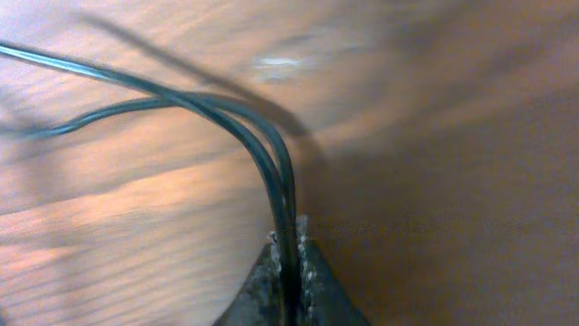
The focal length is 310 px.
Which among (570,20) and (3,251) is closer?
(570,20)

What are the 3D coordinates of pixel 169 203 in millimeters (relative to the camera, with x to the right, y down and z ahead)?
(-49, 17, 124)

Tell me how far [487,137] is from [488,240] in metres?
0.032

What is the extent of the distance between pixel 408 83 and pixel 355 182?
39 mm

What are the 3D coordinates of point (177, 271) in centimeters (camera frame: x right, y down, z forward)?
(-4.3, 4.2, 11.7)

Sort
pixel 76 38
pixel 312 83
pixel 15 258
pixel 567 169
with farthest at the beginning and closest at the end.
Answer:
pixel 76 38 > pixel 15 258 > pixel 312 83 > pixel 567 169

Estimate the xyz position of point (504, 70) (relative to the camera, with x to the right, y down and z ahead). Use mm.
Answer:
(69, -30, 99)

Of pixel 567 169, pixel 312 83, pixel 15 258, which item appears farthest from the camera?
pixel 15 258

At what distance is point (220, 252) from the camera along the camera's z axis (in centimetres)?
11.4

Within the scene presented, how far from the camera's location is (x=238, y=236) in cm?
11.3

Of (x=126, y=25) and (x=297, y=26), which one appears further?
(x=126, y=25)

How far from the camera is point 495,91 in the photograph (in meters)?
0.099

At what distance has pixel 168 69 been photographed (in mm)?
139

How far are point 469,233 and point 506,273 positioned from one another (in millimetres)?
14

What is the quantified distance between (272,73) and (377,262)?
0.264ft

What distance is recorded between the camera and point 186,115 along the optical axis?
5.14 inches

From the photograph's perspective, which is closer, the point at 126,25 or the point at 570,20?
the point at 570,20

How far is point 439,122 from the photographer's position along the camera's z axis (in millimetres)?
102

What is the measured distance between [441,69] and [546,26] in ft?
0.108

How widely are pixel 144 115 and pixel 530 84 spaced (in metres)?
0.148

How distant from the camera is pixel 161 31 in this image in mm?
145

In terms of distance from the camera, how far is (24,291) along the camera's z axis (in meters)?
0.136

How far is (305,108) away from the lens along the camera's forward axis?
0.116 meters
